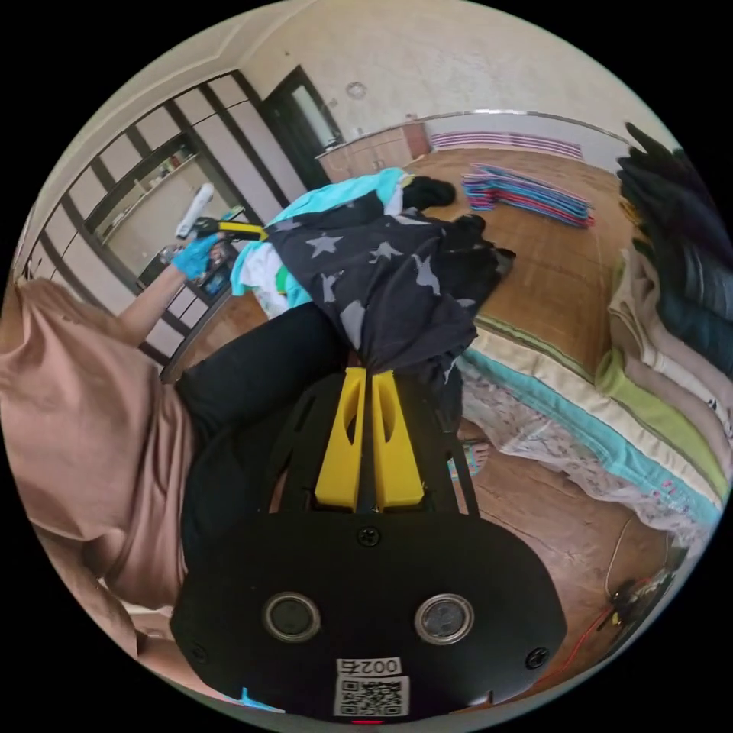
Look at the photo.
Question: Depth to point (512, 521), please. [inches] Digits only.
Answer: 19.6

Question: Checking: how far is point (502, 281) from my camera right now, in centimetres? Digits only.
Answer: 28.8

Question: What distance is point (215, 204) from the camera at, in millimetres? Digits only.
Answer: 1903

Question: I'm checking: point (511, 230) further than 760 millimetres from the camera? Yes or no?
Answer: No

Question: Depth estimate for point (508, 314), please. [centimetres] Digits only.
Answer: 25.8

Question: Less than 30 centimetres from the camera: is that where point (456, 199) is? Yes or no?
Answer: No

